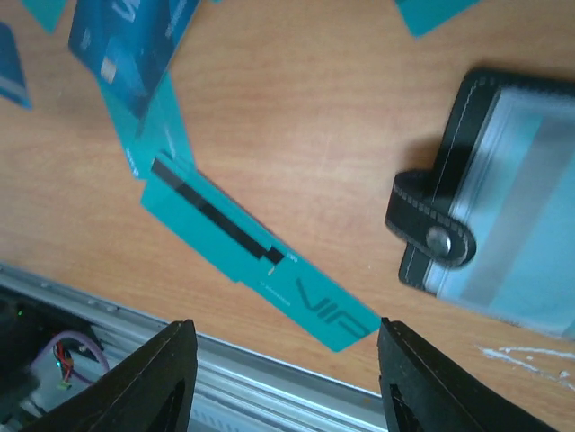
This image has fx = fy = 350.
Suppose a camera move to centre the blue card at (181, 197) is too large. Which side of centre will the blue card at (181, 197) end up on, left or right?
right

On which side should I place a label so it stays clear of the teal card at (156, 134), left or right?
right

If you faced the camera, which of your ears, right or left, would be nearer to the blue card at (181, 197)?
right

